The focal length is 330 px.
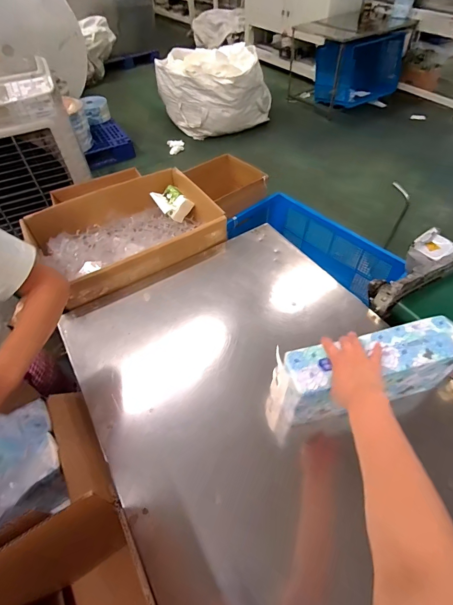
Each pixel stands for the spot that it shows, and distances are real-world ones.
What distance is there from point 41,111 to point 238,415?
4.276 ft

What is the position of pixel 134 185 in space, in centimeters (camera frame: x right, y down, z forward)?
(-34.0, -43.8, 118.8)

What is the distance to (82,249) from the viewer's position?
1.070 m

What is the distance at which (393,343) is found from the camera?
0.643 metres

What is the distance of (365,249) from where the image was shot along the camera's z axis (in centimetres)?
160.7

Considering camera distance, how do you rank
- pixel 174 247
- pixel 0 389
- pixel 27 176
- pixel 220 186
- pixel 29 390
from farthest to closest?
pixel 220 186 → pixel 27 176 → pixel 174 247 → pixel 29 390 → pixel 0 389

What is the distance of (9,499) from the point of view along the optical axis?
537 millimetres

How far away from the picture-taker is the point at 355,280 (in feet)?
5.499

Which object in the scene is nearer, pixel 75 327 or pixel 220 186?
pixel 75 327

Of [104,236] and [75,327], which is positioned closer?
[75,327]

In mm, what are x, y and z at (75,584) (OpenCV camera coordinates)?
(-342, 632, 794)

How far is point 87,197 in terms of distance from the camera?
1134 millimetres

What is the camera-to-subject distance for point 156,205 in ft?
4.033

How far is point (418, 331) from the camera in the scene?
0.659 m

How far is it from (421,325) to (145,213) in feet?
3.164

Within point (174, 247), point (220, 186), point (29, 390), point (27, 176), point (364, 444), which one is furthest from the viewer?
point (220, 186)

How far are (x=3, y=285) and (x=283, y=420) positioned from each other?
0.616m

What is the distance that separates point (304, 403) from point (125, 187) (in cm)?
97.5

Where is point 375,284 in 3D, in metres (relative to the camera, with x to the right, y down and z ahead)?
(0.409, -0.052, 0.899)

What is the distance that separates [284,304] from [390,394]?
0.379 m

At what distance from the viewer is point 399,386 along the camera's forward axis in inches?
26.75

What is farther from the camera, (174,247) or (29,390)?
(174,247)

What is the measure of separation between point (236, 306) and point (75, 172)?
3.362ft
